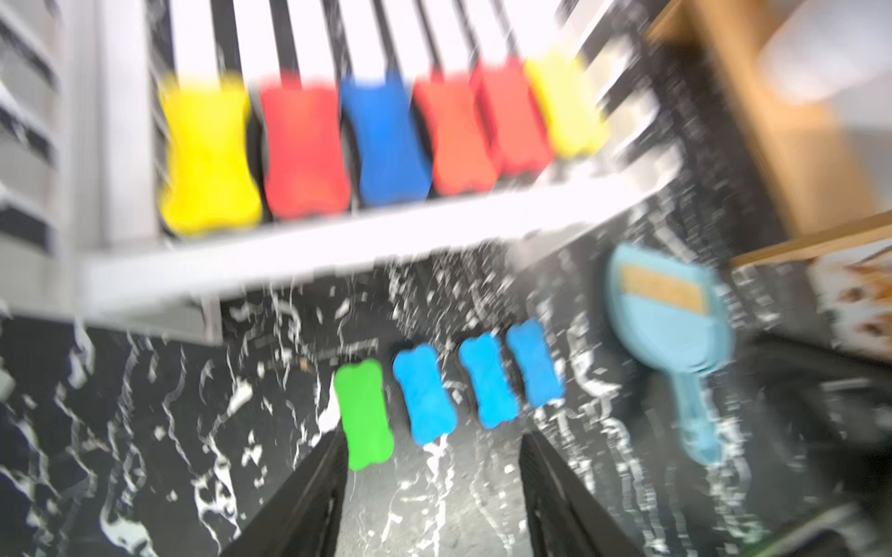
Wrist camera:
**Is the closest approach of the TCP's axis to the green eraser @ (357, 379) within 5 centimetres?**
No.

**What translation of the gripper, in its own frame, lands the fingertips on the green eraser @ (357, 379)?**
Left 6.3 centimetres; down 9.7 centimetres; forward 12.5 centimetres.

